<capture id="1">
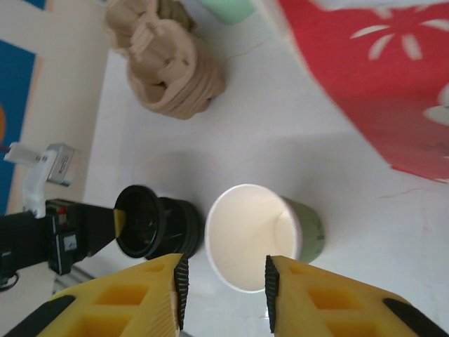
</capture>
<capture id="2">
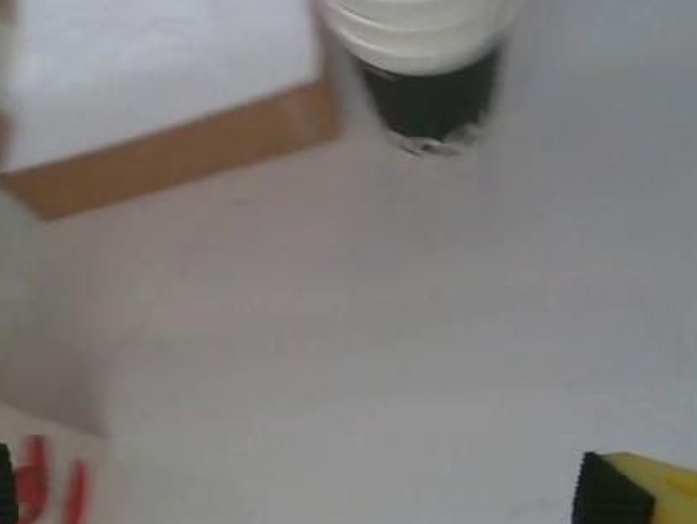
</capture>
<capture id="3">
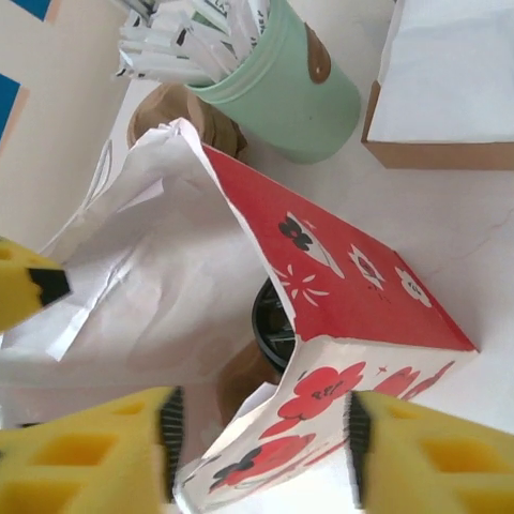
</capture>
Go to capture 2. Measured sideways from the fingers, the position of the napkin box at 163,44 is eight centimetres left.
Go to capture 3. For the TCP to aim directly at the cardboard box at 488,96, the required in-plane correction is sixteen centimetres right and four centimetres up.
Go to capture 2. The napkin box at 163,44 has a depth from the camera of forty-two centimetres.
